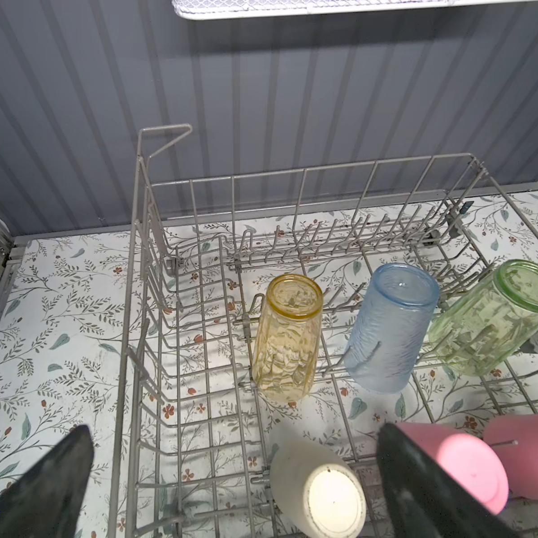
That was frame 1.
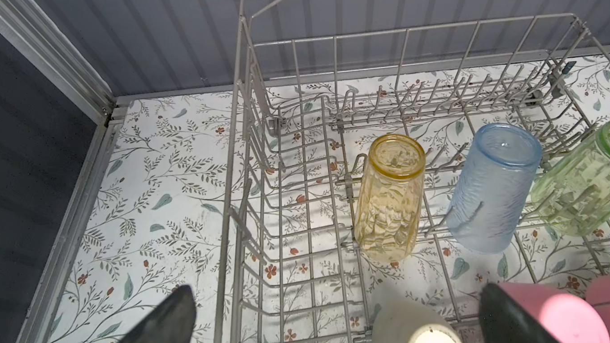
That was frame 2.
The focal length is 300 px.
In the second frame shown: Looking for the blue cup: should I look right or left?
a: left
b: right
b
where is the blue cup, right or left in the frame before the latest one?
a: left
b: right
b
